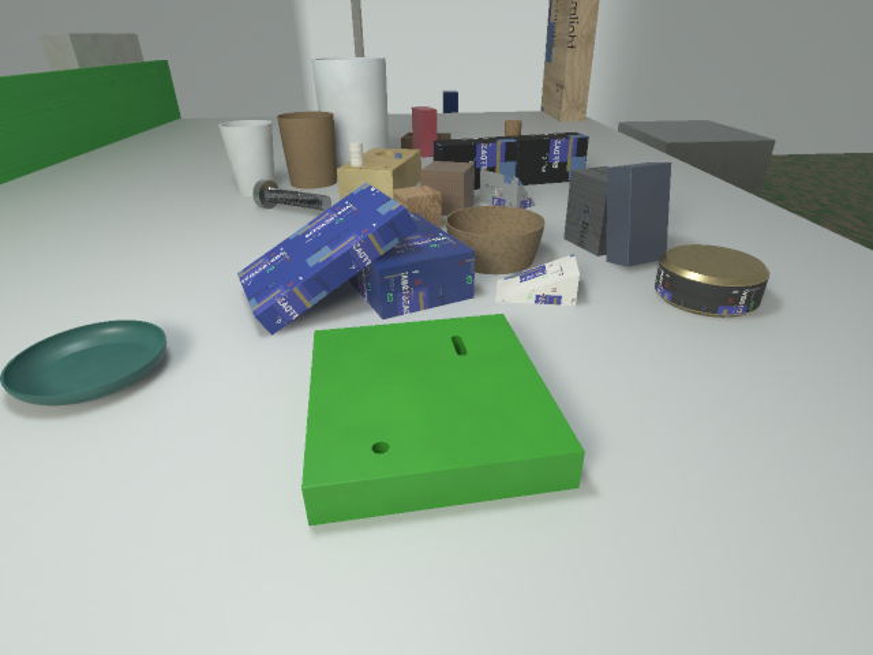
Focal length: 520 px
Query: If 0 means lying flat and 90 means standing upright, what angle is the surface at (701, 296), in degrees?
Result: About 90 degrees.
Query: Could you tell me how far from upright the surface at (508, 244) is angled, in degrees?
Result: About 9 degrees.
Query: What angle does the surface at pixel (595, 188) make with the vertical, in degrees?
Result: About 0 degrees.
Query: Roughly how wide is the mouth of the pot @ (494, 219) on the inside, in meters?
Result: About 0.097 m.
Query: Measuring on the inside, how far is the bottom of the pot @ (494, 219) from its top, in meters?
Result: About 0.038 m.
